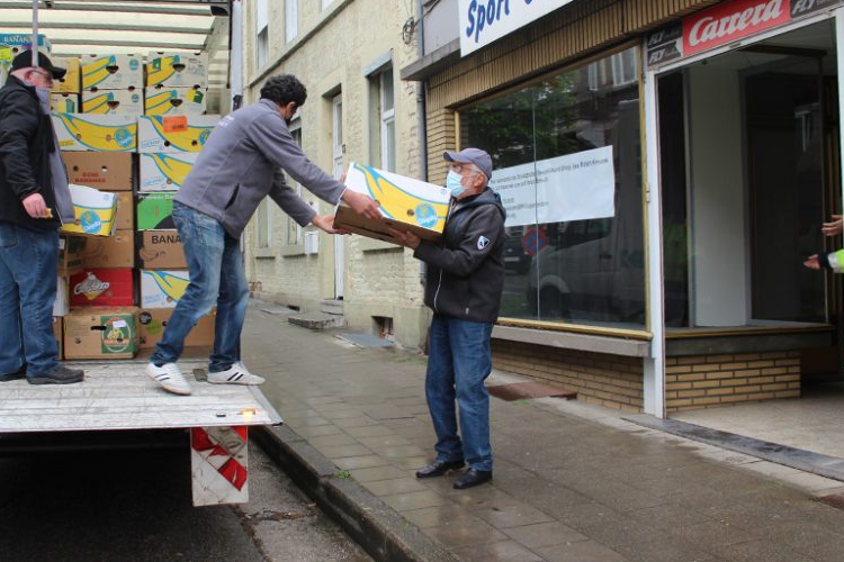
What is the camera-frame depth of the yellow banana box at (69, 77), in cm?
605.9
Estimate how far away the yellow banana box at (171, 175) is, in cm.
588.7
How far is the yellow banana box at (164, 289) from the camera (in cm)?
584.0
